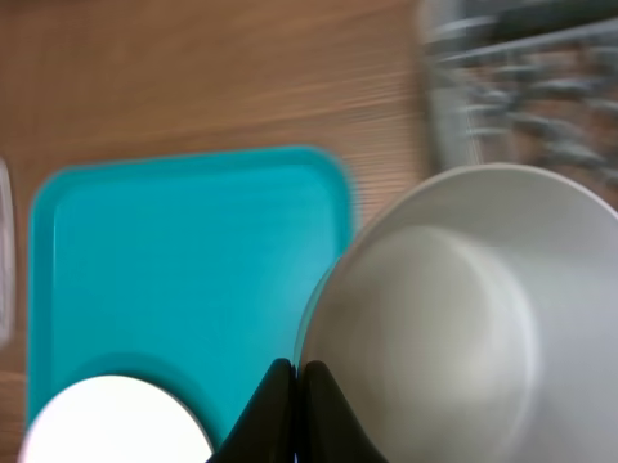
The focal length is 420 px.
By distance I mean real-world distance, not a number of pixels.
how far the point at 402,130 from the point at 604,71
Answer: About 151 mm
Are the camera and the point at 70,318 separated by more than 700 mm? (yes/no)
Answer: No
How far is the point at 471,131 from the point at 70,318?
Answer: About 389 mm
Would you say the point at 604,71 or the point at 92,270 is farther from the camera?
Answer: The point at 92,270
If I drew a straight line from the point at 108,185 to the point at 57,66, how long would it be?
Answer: About 144 mm
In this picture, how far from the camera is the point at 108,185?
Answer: About 385 mm
